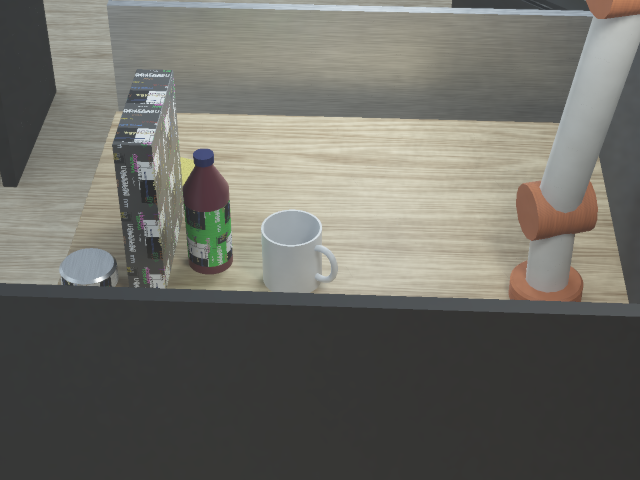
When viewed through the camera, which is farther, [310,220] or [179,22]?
[179,22]

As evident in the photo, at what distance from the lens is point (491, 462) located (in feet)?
4.72

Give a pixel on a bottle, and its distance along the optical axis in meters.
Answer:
(207,216), 1.904 meters

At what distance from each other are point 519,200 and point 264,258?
0.38 metres

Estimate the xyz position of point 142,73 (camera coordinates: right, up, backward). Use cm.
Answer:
(-26.3, 24.7, -193.4)

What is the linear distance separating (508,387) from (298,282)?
1.965ft

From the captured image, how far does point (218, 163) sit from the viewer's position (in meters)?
2.21

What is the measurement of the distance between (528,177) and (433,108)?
28.6 centimetres

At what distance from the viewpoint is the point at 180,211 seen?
205.6 cm

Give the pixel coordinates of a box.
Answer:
[149, 178]

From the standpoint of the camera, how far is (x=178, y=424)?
1.43m

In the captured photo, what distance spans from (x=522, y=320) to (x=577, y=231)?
538mm

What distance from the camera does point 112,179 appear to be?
2.17 m

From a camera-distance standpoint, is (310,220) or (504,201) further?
(504,201)

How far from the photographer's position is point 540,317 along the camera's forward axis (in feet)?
4.29

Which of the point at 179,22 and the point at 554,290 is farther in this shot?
the point at 179,22

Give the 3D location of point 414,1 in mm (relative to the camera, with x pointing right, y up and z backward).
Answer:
(294, 742, -4052)

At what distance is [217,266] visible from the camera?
1965 millimetres

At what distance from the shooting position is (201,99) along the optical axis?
7.857 ft
